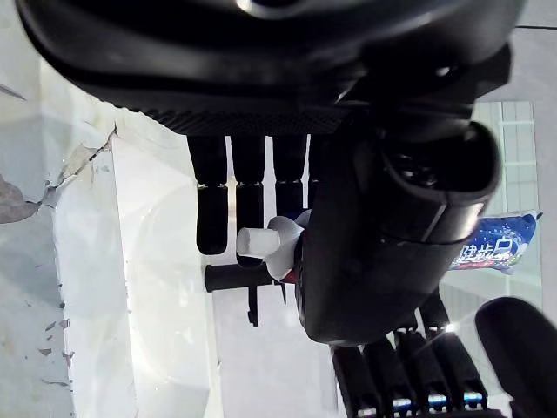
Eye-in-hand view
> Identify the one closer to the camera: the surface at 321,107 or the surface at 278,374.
The surface at 321,107
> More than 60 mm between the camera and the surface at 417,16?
No
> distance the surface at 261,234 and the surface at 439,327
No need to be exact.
Around 131 mm
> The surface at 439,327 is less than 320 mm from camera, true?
Yes
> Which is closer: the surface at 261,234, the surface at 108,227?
The surface at 261,234
